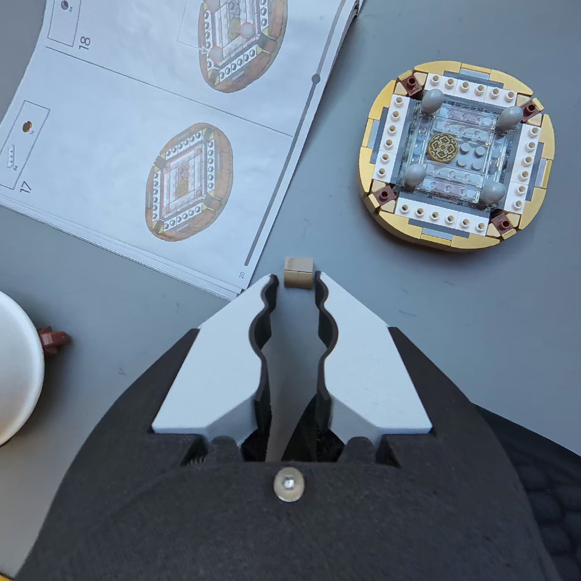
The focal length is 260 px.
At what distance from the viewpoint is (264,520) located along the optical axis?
44 mm

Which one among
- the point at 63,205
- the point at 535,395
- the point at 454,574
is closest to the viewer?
the point at 454,574

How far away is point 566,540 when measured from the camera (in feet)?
0.39

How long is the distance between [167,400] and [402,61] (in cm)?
21.9

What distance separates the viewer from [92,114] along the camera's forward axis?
169 millimetres

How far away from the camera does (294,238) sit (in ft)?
0.52

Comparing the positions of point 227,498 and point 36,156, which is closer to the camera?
point 227,498

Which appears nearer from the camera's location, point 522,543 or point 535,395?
point 522,543

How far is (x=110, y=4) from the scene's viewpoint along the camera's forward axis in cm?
16.6

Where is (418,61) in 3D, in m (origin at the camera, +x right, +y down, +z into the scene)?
(0.079, -0.138, 0.165)

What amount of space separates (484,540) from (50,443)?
20.9 cm

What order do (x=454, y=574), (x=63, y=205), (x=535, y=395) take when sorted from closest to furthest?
(x=454, y=574)
(x=535, y=395)
(x=63, y=205)

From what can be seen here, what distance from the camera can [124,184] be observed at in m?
0.17

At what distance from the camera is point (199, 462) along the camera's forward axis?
6.2 cm

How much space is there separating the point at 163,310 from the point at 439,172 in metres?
0.17

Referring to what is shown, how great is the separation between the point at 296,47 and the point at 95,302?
187mm

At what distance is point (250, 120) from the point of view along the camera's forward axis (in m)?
0.16

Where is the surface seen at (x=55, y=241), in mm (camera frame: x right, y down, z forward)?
(-140, -29, 164)

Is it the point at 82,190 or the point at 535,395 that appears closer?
the point at 535,395

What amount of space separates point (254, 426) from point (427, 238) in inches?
4.87

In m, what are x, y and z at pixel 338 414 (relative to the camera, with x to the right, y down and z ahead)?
(0.013, 0.033, 0.068)

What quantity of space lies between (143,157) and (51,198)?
2.38 inches

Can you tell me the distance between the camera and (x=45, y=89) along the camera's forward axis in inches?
6.78
